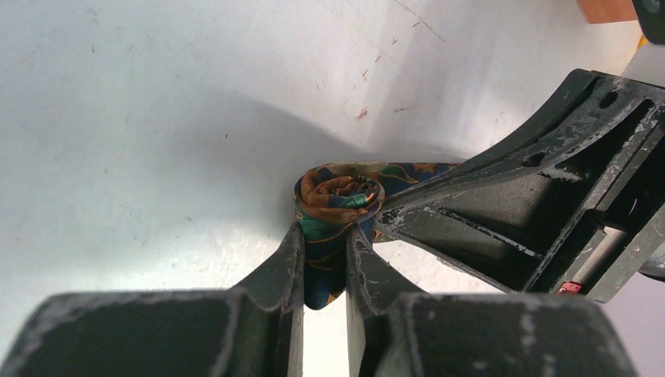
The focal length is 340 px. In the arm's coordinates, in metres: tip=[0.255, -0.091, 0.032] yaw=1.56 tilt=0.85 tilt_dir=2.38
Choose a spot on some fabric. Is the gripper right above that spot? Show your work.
Fabric: pixel (343, 192)
Where the gripper would land: (295, 211)
Gap right in the picture ≈ 0.006 m
Gap up in the picture ≈ 0.016 m
Picture right, in the arm's axes = (cos(yaw), sin(yaw)) = (cos(1.56), sin(1.56)) = (0.011, 1.000)
Picture up, in the arm's axes = (-sin(yaw), cos(yaw)) = (-1.000, 0.011)
Move = gap right × picture right + gap up × picture up = 0.006 × (0.011, 1.000) + 0.016 × (-1.000, 0.011) = (-0.016, 0.006) m
Goal = tip + move = (0.255, -0.091) + (-0.016, 0.006) = (0.239, -0.085) m
Length of the move = √((-0.016)² + 0.006²) = 0.017 m
Lined up (within 0.02 m)? 0.017 < 0.02, so yes
